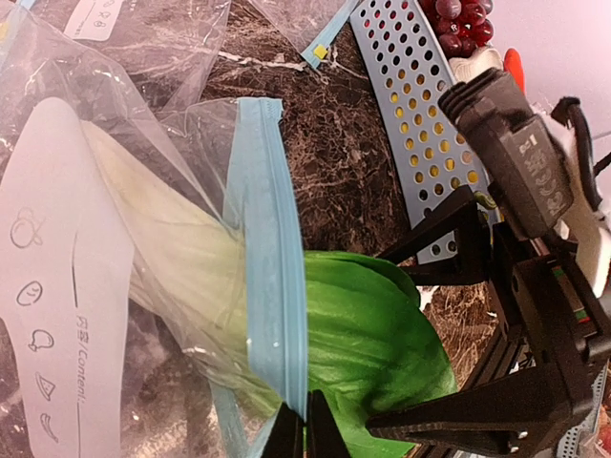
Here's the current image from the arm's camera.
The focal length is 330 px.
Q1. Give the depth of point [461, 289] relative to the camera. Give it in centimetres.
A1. 29.6cm

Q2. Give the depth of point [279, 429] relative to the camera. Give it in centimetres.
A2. 6.9cm

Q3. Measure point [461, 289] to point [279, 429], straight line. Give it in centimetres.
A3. 28.2cm

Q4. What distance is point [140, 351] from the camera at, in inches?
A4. 5.4in

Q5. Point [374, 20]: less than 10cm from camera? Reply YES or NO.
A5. NO

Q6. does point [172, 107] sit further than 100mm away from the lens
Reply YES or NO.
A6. YES

